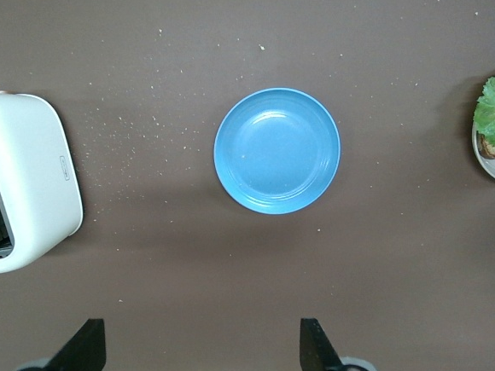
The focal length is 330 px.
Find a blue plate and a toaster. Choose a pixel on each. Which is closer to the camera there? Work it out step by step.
Blue plate: at (277, 149), depth ≈ 53.3 cm
Toaster: at (10, 160), depth ≈ 38.2 cm
Comparison: 38.2 < 53.3
Closer to the camera: toaster
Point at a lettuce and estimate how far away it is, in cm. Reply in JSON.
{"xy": [482, 128], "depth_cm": 49.3}
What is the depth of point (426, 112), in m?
0.528
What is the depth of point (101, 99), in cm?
51.5
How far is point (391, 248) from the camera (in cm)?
58.6
